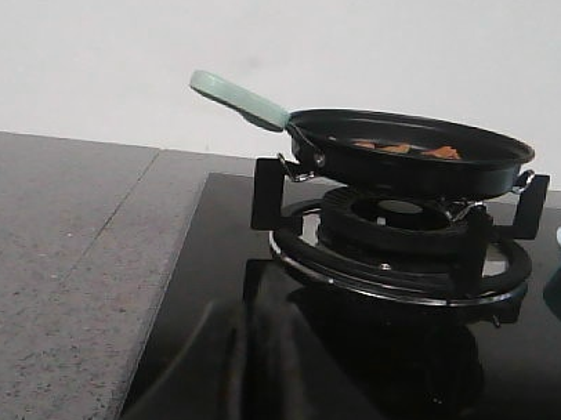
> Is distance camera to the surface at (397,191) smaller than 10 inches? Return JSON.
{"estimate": false}
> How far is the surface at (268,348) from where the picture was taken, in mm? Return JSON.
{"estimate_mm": 108}
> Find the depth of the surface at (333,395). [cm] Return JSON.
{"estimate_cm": 8.7}
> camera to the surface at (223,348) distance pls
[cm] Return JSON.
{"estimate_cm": 10.3}
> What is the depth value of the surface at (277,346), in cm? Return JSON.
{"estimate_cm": 10.4}
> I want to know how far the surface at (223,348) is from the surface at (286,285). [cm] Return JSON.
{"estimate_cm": 31.8}
